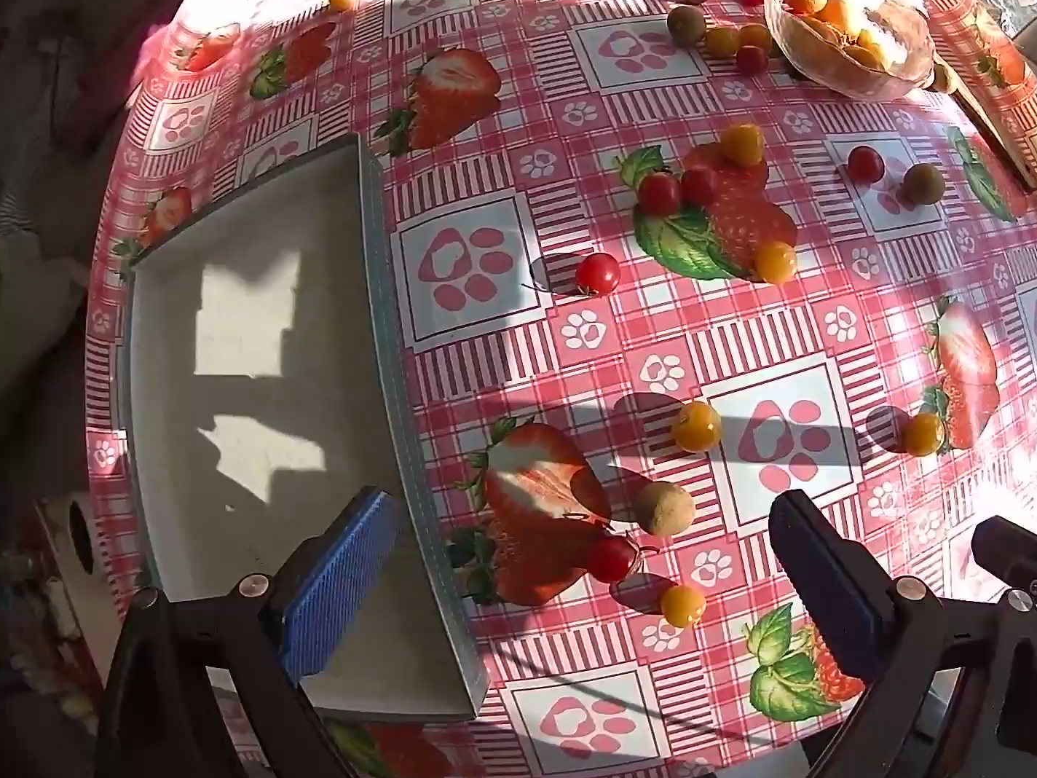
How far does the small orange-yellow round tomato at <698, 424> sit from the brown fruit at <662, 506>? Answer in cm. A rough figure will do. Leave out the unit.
4
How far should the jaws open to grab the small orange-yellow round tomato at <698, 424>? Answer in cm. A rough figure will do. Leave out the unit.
2
